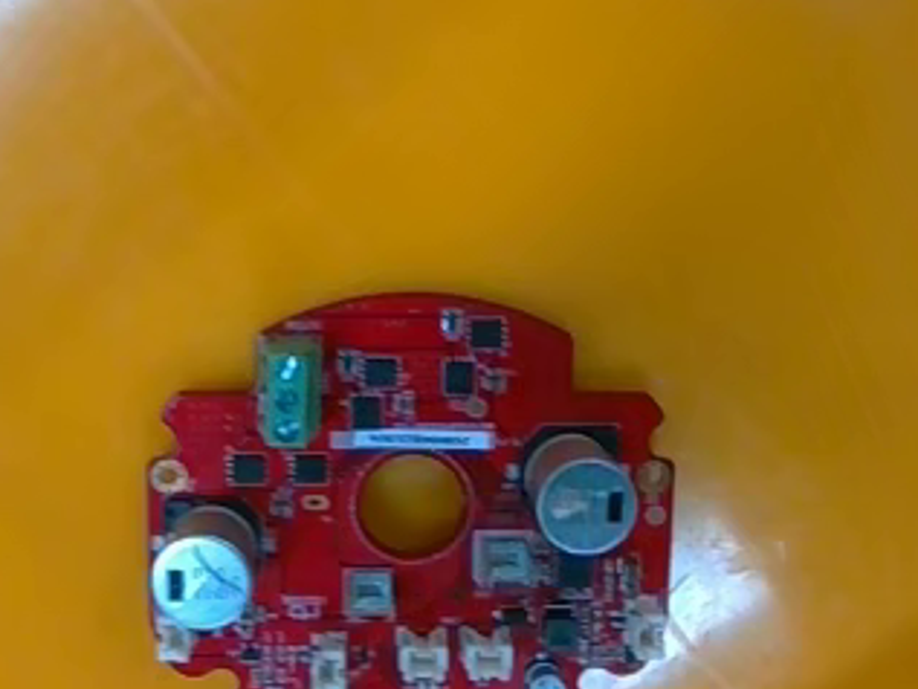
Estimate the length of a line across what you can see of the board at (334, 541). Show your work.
True size ≈ 9.1 cm
Opposite edges: (149, 541), (667, 541)
Size in pixels = 667 − 149 = 518 px
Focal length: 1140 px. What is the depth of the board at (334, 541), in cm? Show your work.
Depth = focal length × true size ÷ size in pixels = 1140 × 9.1 ÷ 518 = 20.0 cm
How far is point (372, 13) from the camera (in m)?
0.180
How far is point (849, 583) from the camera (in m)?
0.211
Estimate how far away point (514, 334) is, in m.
0.192
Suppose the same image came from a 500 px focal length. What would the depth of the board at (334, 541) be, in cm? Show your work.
Depth = focal length × true size ÷ size in pixels = 500 × 9.1 ÷ 518 = 8.8 cm
